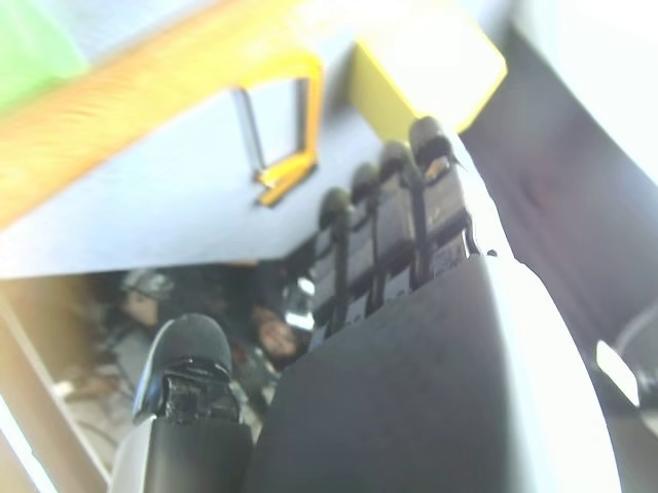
Checking: how far is pixel <29, 119> from pixel <115, 113> in centimetres? The distance is about 2.8 cm.
What is the depth separation between pixel <29, 119> and pixel <82, 262>, the farther of the two in centimetres? 26.2 cm farther.
How far is pixel <451, 92> to pixel <97, 116> in centimetres? Straight line: 31.7 cm.
whether pixel <97, 116> is farther from the viewer than pixel <327, 105> no
Estimate the real-world distance between pixel <82, 262> and pixel <63, 439>. Report lengths in centimetres. Straight line: 36.1 cm.
Pixel <115, 113> vs pixel <63, 439>, which is nearer the lens? Pixel <115, 113> is closest.
How far off is pixel <451, 92> from whoever took this picture in centimetres? 34.2 cm, roughly.
